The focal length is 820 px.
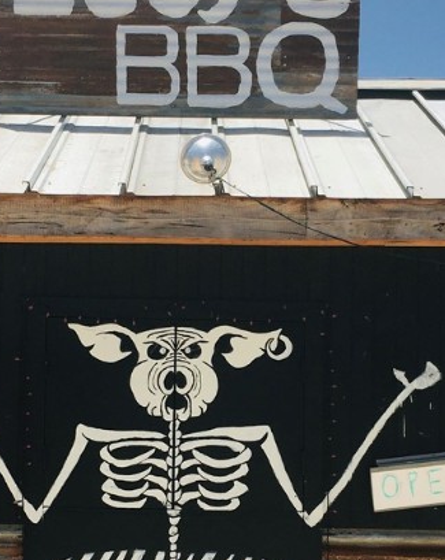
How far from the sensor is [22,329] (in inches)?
221

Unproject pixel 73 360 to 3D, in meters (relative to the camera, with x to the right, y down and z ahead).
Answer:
(-1.03, 0.56, 5.59)

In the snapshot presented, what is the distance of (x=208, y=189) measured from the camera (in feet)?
17.5

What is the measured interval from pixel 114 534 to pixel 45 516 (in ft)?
1.59

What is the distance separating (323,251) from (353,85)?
1480 millimetres

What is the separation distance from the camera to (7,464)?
5.46 m

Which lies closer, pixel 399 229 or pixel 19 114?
pixel 399 229

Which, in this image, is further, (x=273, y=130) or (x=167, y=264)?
(x=273, y=130)

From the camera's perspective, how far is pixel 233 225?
17.1 ft

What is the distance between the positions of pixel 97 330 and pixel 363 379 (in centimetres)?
187

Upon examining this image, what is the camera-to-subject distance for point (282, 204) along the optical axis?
5.22m

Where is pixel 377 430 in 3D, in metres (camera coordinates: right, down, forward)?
(1.06, 1.03, 5.61)

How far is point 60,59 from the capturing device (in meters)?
6.39

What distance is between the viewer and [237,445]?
555 cm

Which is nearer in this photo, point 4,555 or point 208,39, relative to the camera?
point 4,555

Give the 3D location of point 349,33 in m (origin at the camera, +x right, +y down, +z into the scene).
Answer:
(0.96, -1.85, 6.50)

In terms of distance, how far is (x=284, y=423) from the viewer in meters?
5.59

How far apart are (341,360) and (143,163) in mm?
1950

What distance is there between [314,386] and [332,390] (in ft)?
0.41

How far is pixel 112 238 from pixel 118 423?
4.22 feet

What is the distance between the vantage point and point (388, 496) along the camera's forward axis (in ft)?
18.2
